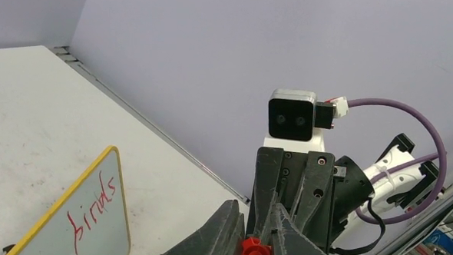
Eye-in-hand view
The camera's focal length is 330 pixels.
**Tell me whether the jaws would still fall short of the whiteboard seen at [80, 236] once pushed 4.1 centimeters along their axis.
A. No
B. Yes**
B

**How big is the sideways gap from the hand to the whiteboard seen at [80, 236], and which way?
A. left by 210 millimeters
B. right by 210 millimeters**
A

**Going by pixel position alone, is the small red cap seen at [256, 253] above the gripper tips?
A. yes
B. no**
B

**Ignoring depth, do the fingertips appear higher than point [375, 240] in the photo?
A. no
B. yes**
B

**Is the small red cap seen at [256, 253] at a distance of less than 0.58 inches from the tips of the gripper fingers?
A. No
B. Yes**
A

